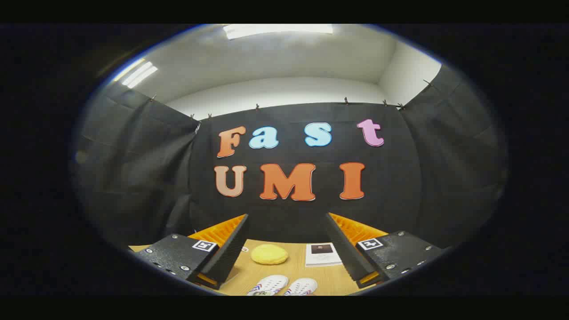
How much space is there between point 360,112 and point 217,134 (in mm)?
1116

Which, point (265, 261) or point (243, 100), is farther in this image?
point (243, 100)

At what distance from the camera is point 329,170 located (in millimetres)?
843

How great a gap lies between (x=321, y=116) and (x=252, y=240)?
1060 mm

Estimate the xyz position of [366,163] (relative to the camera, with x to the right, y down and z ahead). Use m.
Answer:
(0.484, -0.015, 0.813)

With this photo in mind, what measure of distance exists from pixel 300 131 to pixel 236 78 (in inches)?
49.98

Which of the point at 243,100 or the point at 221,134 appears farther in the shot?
the point at 243,100

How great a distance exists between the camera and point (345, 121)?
896 mm

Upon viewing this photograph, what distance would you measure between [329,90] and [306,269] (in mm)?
1740

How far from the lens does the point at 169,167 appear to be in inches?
33.98

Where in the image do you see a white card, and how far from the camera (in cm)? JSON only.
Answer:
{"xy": [322, 254], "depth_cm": 62.3}

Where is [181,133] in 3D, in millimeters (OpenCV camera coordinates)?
(-940, -324, 987)

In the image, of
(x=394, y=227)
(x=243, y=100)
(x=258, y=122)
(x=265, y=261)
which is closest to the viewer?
(x=265, y=261)

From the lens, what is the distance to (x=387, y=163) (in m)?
0.79

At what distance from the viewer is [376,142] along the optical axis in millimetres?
830

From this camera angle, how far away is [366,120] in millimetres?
870

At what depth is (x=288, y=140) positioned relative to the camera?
926mm

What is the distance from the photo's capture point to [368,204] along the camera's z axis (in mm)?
761
